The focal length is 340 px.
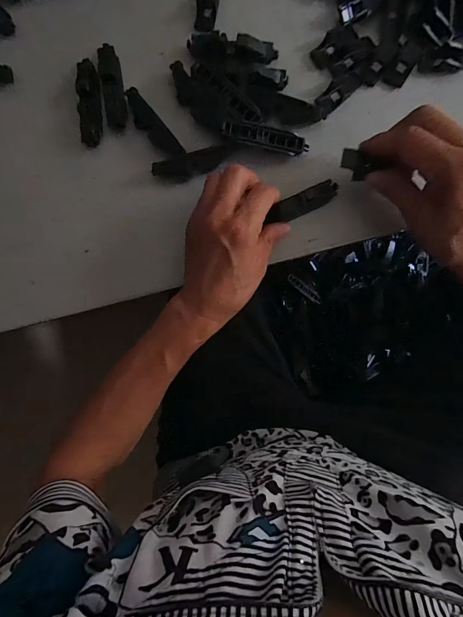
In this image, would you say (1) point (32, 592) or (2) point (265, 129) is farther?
(2) point (265, 129)

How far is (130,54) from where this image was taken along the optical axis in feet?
1.099

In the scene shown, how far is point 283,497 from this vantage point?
0.243m

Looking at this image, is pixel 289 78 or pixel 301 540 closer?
pixel 301 540

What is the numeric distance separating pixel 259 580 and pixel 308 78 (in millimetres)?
392

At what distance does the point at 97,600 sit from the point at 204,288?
20.6cm

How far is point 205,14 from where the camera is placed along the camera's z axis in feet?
1.049

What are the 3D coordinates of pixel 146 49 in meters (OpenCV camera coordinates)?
(-0.083, -0.253, 0.333)

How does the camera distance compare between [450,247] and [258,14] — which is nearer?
[450,247]

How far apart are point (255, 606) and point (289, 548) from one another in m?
0.051

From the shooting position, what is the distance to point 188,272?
29.5 cm

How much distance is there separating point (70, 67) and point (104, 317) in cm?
48.9

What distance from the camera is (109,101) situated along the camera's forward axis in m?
0.324

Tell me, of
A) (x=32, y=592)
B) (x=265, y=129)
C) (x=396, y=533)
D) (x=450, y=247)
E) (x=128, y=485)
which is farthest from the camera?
(x=128, y=485)

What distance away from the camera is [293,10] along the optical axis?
12.50 inches

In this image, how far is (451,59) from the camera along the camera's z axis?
29.5 cm

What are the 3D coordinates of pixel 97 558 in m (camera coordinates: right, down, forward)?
(-0.089, 0.165, 0.225)

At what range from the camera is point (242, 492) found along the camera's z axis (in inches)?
9.51

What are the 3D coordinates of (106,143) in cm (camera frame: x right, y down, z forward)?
(-12.1, -16.0, 33.1)

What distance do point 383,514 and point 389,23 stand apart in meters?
0.403

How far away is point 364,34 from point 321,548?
41.1 centimetres

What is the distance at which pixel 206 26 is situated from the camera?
1.056 feet

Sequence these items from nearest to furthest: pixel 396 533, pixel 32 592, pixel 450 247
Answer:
1. pixel 32 592
2. pixel 396 533
3. pixel 450 247
